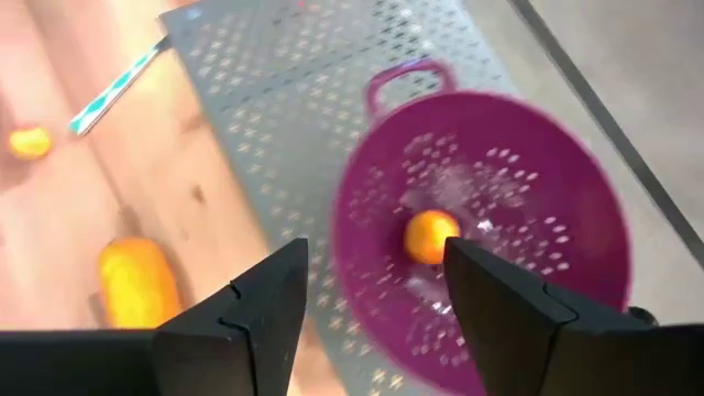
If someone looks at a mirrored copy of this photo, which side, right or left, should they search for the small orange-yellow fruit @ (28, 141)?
right
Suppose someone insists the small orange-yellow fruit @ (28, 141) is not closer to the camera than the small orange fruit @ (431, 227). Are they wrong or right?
right
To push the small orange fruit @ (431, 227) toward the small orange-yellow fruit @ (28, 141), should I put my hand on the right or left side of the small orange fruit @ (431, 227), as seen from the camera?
right
